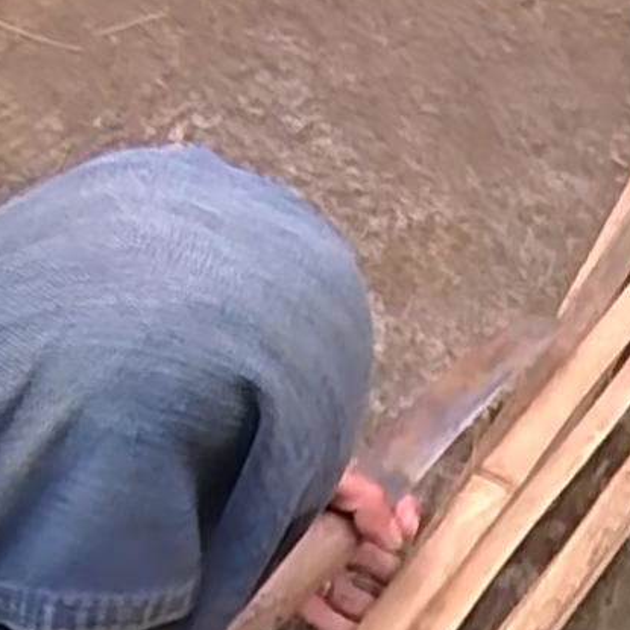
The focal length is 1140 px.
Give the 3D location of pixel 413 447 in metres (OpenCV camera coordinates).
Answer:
(0.054, 0.073, 0.625)

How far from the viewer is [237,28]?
3.419 ft

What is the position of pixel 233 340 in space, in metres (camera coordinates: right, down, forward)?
(-0.020, 0.006, 0.275)

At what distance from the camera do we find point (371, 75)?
990mm

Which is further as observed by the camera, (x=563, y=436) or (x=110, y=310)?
(x=563, y=436)

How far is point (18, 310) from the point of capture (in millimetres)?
287

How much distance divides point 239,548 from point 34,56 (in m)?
0.81

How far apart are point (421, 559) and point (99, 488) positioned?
38.1cm

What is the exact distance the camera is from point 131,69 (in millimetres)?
1015

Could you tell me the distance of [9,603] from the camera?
0.30 metres

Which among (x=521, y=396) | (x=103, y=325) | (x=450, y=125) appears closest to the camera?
(x=103, y=325)

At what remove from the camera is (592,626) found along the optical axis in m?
0.65

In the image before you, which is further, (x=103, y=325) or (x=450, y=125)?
(x=450, y=125)

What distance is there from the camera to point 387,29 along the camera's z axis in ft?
3.40

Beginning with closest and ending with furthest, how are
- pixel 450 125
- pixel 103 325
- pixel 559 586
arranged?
pixel 103 325, pixel 559 586, pixel 450 125

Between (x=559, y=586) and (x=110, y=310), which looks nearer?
(x=110, y=310)

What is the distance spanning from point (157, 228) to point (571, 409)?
0.49 meters

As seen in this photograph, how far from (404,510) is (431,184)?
14.26 inches

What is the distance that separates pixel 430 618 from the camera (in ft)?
2.01

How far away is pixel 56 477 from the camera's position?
11.30 inches

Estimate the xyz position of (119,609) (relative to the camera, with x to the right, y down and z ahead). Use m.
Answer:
(-0.050, 0.075, 0.294)

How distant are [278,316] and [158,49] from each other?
0.79 metres

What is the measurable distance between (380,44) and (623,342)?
1.319 ft
